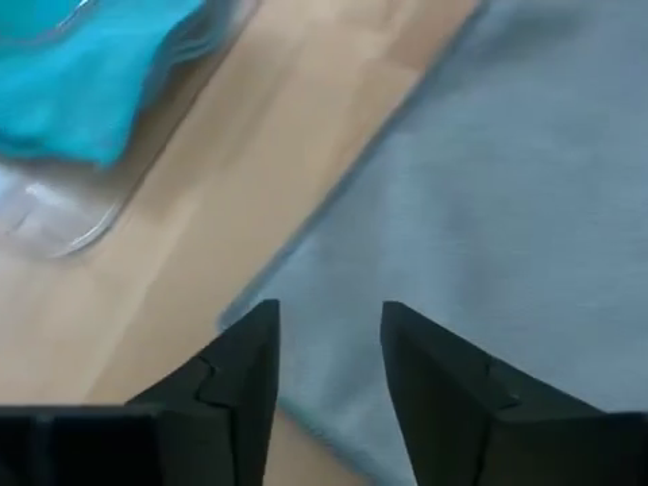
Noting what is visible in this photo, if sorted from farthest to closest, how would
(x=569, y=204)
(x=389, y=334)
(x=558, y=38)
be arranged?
(x=558, y=38) > (x=569, y=204) > (x=389, y=334)

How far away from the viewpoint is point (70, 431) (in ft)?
0.10

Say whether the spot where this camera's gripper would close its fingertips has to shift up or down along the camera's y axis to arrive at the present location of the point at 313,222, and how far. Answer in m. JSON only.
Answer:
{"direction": "up", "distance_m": 0.029}

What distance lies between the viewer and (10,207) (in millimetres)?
196

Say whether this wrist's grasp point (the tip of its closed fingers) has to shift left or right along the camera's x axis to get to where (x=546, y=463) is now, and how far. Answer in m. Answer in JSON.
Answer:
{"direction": "right", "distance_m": 0.021}

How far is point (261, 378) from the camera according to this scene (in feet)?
0.24

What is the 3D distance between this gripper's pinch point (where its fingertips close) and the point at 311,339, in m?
0.06

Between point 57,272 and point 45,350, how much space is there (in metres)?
0.03

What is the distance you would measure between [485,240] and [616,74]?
0.12 meters

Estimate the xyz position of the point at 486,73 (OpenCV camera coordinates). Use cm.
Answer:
(8.4, -8.8, 23.2)

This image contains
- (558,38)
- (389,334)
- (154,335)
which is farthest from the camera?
(558,38)

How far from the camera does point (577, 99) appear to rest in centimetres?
22.2

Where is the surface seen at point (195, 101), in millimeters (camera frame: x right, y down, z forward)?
(-68, -74, 226)

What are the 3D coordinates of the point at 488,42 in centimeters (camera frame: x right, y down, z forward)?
(8.9, -10.9, 24.3)

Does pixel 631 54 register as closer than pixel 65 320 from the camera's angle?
No

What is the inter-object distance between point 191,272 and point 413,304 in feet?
0.30

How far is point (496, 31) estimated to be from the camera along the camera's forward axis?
246 mm

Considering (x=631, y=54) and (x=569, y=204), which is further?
(x=631, y=54)

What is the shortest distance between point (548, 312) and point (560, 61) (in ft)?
0.47

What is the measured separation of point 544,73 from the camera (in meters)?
0.23

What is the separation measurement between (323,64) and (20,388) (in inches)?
8.14

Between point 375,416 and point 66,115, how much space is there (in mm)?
191

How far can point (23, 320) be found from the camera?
0.560 ft

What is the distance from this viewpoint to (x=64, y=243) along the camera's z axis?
0.19 m

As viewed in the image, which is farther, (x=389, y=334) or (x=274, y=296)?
(x=274, y=296)

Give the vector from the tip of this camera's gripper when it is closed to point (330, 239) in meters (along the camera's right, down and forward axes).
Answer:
(-0.001, -0.022, 0.077)

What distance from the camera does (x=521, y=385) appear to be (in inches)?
2.61
